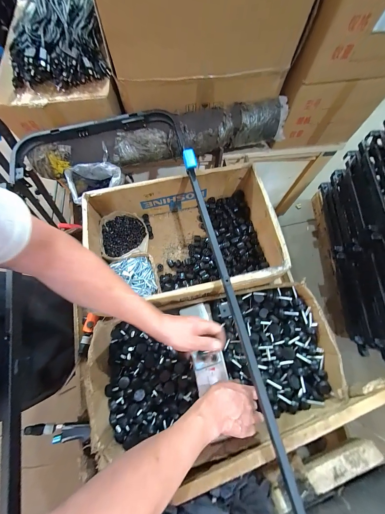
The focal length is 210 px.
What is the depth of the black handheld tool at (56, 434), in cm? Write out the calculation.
Edge pixels: (23, 434), (90, 432)
Physical size across the view ~ 17.6 cm
Size in the image = sqrt((90 - 23)**2 + (434 - 432)**2) = 67 px
Depth = focal length * physical size / size in the image = 210 * 17.6 / 67 = 55.2 cm
